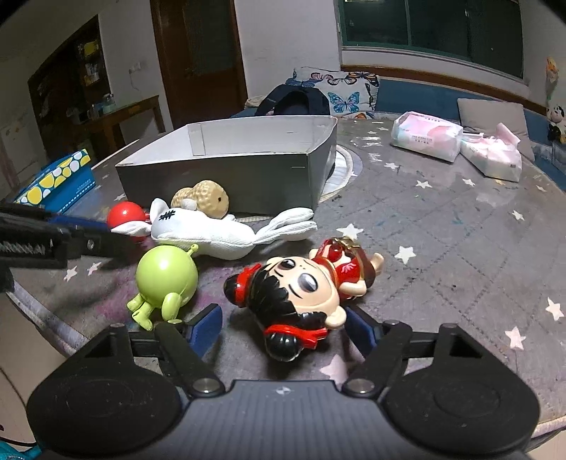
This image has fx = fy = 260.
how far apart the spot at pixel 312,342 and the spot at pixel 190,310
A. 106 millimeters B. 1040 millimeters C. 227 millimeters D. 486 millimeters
A
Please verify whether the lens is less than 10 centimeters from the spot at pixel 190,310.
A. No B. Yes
A
